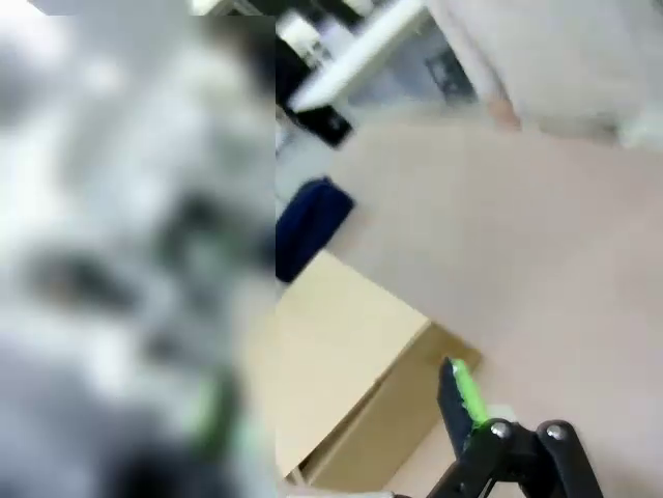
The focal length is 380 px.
> Is pixel (641, 177) more remote from the camera than pixel (581, 181)? Answer yes or no.
No.
> Depth of pixel (315, 416) from the viewer?
31.0cm.
> At what distance from the camera does pixel (627, 160) appear?
29.1cm.
> What distance is pixel (567, 21) from the camera at?
30.5cm.
